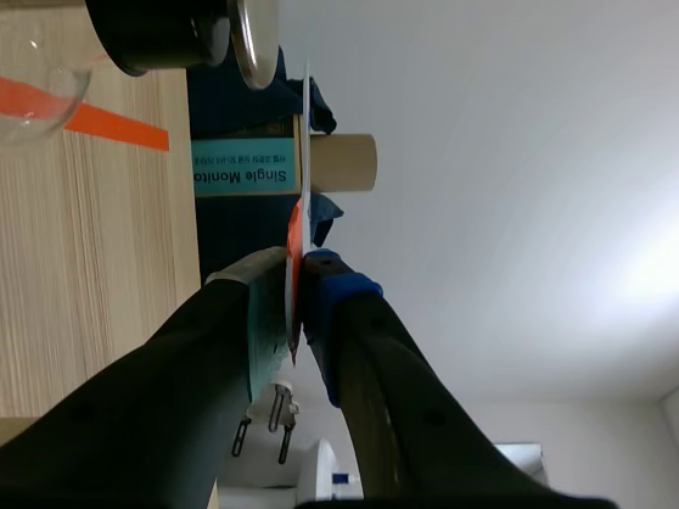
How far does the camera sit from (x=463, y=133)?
3.744 feet

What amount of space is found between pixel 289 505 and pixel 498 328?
3.924ft

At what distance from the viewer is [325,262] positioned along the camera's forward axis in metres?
0.122

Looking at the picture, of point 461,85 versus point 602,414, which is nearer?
point 461,85

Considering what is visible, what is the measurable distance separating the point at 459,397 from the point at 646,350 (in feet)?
2.774

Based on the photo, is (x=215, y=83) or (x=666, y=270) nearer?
(x=215, y=83)

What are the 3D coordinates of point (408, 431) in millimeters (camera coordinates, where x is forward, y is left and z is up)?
(64, -9, -24)

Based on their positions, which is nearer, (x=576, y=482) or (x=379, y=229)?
(x=379, y=229)

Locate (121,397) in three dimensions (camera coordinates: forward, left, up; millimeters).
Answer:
(67, 31, -20)

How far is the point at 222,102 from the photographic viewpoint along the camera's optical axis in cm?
54.7

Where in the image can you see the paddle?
[307,111]

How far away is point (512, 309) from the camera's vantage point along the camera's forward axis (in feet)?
5.582

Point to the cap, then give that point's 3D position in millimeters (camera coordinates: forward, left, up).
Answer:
[251,20], at (118, 22, 59)

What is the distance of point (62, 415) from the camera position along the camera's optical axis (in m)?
0.063

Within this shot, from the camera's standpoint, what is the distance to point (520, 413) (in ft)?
7.688

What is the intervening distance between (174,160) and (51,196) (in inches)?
7.78

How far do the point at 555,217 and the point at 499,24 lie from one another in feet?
1.968

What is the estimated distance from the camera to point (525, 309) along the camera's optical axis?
1706 millimetres

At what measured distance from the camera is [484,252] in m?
1.467
